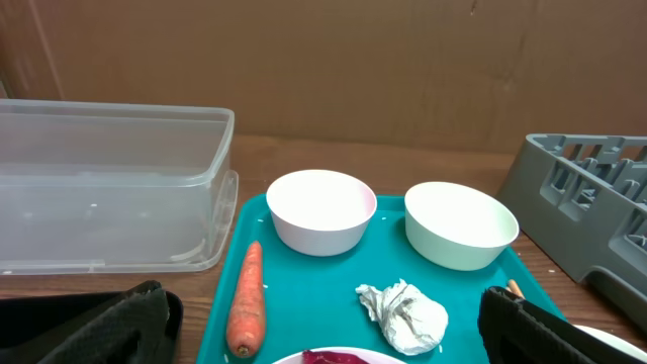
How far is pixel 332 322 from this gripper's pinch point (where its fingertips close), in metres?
0.201

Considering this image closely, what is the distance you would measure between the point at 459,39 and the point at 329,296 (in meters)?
0.464

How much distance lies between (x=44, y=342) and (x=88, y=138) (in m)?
0.422

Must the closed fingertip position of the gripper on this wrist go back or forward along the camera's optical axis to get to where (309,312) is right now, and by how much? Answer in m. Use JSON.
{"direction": "forward", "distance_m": 0.187}

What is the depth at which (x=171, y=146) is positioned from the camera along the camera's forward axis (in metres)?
0.410

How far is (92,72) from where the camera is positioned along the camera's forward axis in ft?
1.850

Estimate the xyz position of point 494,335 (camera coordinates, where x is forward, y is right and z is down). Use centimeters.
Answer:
(8.8, 4.6, 4.1)

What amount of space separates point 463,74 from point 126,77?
583mm

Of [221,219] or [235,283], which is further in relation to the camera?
[221,219]

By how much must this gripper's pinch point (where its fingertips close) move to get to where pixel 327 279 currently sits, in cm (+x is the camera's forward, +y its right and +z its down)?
(22.2, 0.3, 5.9)

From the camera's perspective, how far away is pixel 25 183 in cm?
24.8

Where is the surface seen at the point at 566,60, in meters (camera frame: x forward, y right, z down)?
(0.550, 0.410, -0.208)

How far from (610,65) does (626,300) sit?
1.465ft

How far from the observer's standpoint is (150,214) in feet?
0.900

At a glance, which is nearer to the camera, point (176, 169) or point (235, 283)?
point (235, 283)

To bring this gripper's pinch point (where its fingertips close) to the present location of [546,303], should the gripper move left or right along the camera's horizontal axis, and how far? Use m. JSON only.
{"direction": "right", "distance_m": 0.204}

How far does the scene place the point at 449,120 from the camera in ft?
1.976

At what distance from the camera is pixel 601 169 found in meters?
0.472

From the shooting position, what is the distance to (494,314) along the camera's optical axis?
8.8 centimetres

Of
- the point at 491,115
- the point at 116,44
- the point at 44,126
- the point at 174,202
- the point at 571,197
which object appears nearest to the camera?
the point at 174,202

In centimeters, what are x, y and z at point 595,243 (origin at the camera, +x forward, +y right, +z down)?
(32.7, 27.3, 6.0)

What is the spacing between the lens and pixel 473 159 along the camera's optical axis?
1.980 ft

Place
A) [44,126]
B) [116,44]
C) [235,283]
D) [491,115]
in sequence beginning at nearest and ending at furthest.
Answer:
[235,283] < [44,126] < [116,44] < [491,115]

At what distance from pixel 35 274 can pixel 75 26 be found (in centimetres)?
43.5

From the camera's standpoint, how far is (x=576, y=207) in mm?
351

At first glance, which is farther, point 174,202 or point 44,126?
point 44,126

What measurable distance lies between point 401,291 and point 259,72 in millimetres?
440
